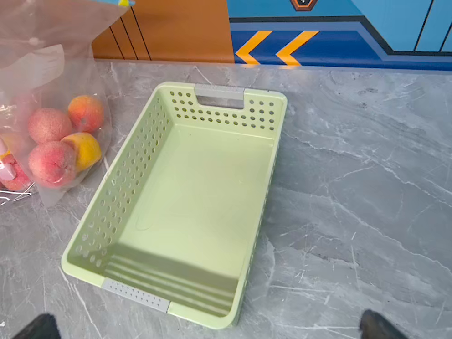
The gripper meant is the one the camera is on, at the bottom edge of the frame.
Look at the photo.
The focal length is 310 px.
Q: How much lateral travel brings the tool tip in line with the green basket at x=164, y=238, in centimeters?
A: left by 6
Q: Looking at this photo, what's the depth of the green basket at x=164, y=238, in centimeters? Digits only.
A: 43
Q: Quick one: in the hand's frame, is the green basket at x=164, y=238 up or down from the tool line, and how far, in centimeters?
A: down by 20
